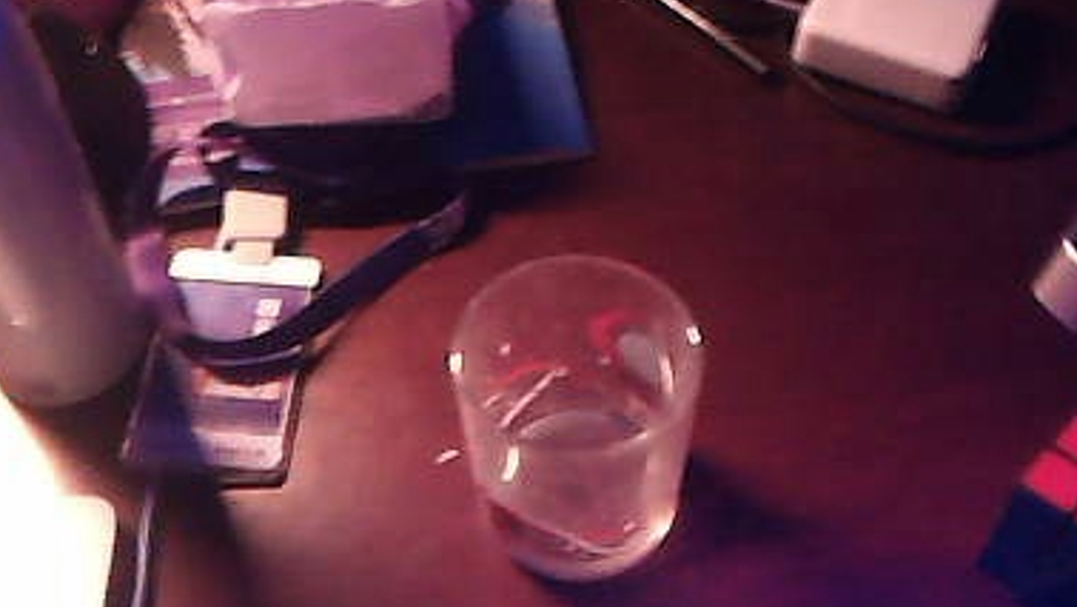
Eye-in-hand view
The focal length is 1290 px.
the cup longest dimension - 11 centimeters
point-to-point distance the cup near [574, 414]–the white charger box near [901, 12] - 26 centimeters
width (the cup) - 8 centimeters
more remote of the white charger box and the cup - the white charger box
